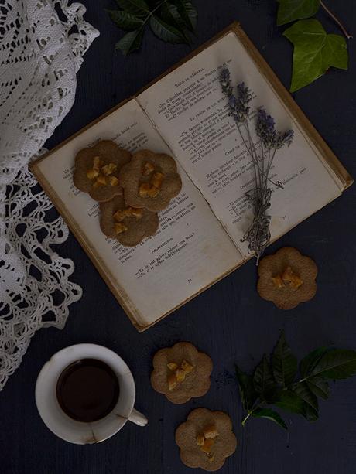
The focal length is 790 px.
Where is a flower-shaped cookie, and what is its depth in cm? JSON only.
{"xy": [206, 439], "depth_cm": 71.9}
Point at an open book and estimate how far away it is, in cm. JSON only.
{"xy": [203, 177], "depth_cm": 72.1}
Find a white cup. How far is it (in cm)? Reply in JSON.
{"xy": [80, 427], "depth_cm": 70.0}
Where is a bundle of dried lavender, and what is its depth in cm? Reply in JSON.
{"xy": [257, 158], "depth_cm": 72.1}
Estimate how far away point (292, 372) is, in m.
0.723
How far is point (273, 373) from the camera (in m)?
0.725
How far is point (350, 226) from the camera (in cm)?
73.3
